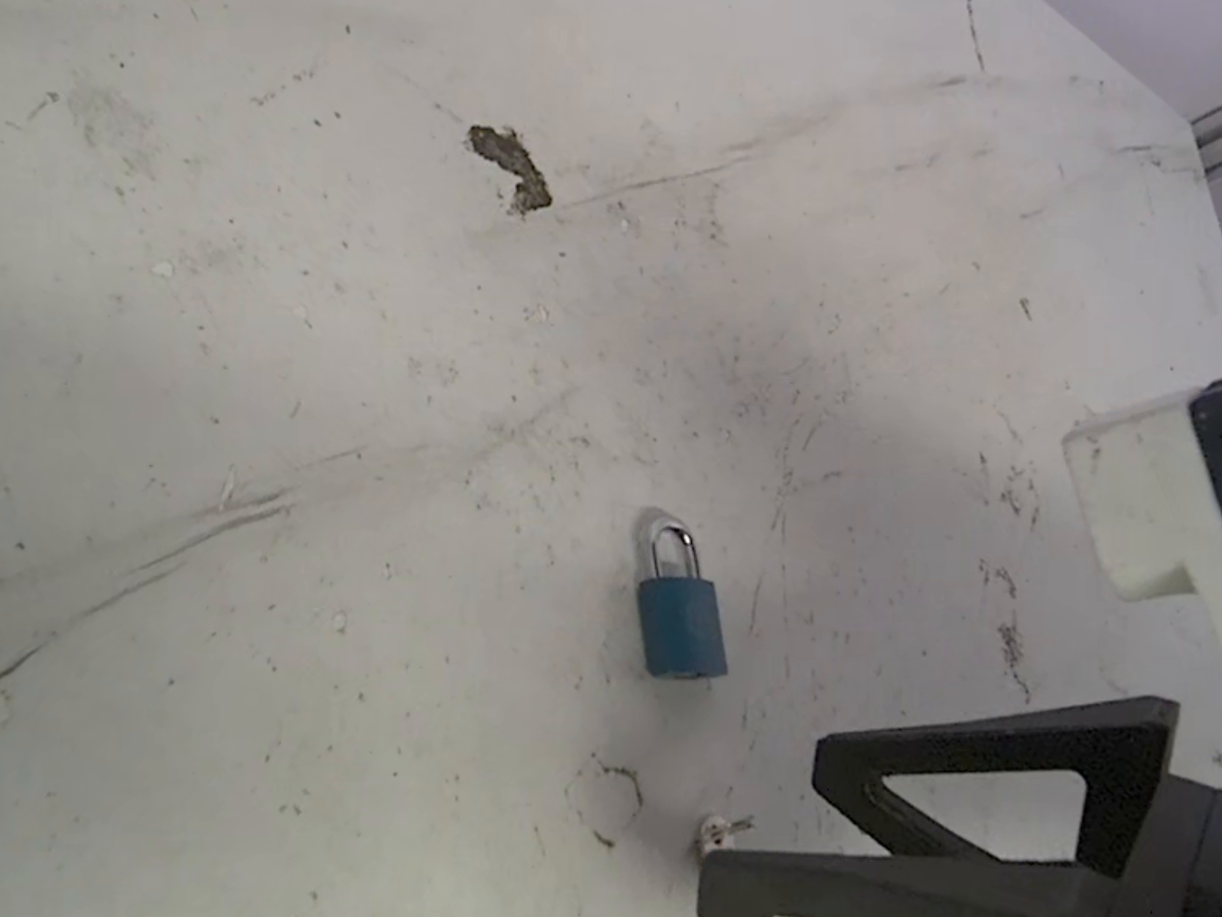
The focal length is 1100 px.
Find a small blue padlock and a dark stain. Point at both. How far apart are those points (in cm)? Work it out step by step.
Small blue padlock: pixel (680, 604), depth ≈ 29.6 cm
Dark stain: pixel (496, 143), depth ≈ 32.5 cm
Offset in the image plane ≈ 13.2 cm
Depth offset = 32.5 - 29.6 = 2.9 cm
Total distance = √(offset in the image plane² + depth offset²) = √(13.2² + 2.9²) = 13.5 cm
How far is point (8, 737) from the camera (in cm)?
20.0
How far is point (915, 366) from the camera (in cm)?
42.8
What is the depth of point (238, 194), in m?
0.265
